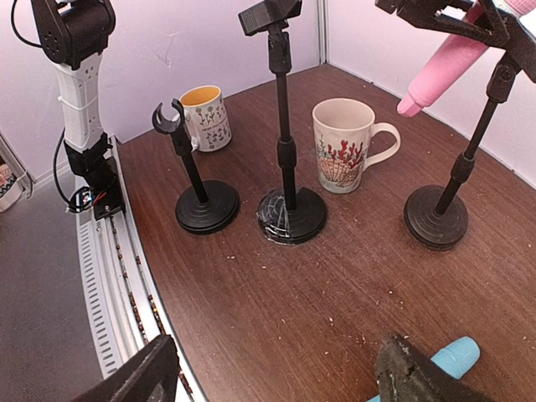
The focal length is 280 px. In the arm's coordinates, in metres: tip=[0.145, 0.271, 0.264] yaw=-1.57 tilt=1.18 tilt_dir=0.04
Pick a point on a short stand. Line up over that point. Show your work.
Short stand: at (209, 205)
Going straight down, the gripper lands at: (296, 397)
Error right in the image: about -0.128 m
Error up in the image: about 0.290 m
Image right, in the arm's axes = (cos(yaw), sin(yaw)) = (cos(-1.57), sin(-1.57)) = (0.001, -1.000)
Image up, in the arm's axes = (-sin(yaw), cos(yaw)) = (1.000, 0.001)
Move = error right * image right + error up * image up = -0.128 * (0.001, -1.000) + 0.290 * (1.000, 0.001) = (0.290, 0.128) m
Target = tip + move = (0.145, 0.271) + (0.290, 0.128) = (0.435, 0.399) m
Length of the move = sqrt(0.290^2 + 0.128^2) = 0.317 m
Already lined up (within 0.02 m)? 0.317 >= 0.02, so no
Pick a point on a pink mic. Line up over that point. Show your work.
Pink mic: at (458, 52)
Going straight down, the gripper lands at: (296, 397)
Error right in the image: about 0.166 m
Error up in the image: about 0.198 m
Image right, in the arm's axes = (cos(yaw), sin(yaw)) = (cos(-1.57), sin(-1.57)) = (0.001, -1.000)
Image up, in the arm's axes = (-sin(yaw), cos(yaw)) = (1.000, 0.001)
Move = error right * image right + error up * image up = 0.166 * (0.001, -1.000) + 0.198 * (1.000, 0.001) = (0.198, -0.166) m
Target = tip + move = (0.145, 0.271) + (0.198, -0.166) = (0.343, 0.105) m
Length of the move = sqrt(0.198^2 + (-0.166)^2) = 0.258 m
Already lined up (within 0.02 m)? 0.258 >= 0.02, so no
